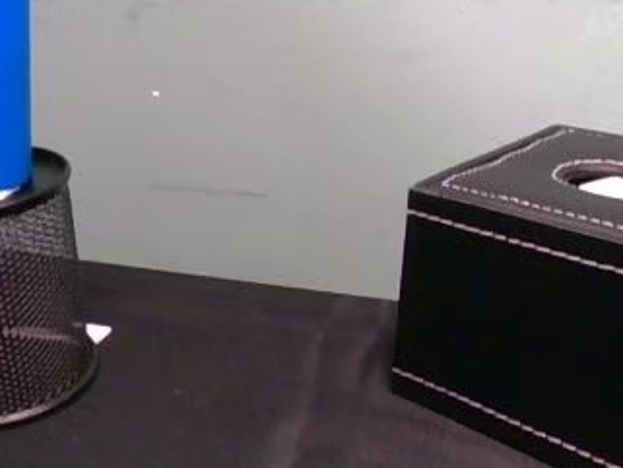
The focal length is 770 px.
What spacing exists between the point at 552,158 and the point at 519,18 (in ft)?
0.965

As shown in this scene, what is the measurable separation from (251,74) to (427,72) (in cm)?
14.9

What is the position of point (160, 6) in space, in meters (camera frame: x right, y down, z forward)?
(-0.133, -0.199, 0.665)

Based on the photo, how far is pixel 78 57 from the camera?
0.703 m

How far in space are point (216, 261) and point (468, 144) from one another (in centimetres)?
26.3

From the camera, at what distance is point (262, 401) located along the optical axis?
1.088 feet

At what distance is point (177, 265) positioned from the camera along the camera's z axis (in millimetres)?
765

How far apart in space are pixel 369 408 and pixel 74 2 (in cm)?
51.4

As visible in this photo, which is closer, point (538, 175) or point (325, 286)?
point (538, 175)

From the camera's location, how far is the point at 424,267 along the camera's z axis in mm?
311

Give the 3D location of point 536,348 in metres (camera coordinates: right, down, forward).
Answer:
(0.081, 0.042, 0.290)

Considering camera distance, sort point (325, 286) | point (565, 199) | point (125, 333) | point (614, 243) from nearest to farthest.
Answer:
point (614, 243), point (565, 199), point (125, 333), point (325, 286)

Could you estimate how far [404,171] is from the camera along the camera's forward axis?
2.204 feet

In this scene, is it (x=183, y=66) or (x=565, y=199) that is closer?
(x=565, y=199)

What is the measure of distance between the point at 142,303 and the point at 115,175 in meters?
0.360

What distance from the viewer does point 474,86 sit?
630 millimetres

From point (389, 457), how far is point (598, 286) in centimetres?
10.0

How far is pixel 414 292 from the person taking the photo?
1.044 ft

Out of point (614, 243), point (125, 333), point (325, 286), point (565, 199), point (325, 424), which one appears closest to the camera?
point (614, 243)

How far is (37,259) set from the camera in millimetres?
290

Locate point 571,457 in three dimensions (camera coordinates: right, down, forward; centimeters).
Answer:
(9.5, 8.3, 29.5)

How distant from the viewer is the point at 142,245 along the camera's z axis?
767mm
